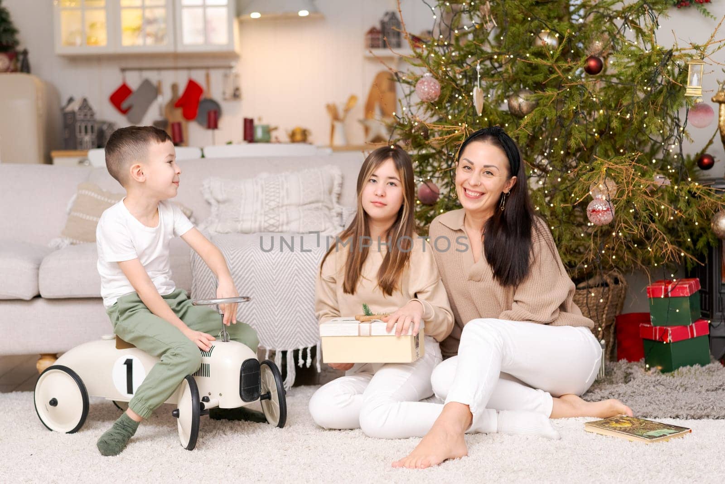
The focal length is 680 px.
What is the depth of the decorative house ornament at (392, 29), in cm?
471.1
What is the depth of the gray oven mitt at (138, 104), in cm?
487.9
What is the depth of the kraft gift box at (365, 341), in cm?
159.4
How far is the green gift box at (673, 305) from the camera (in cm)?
206.1
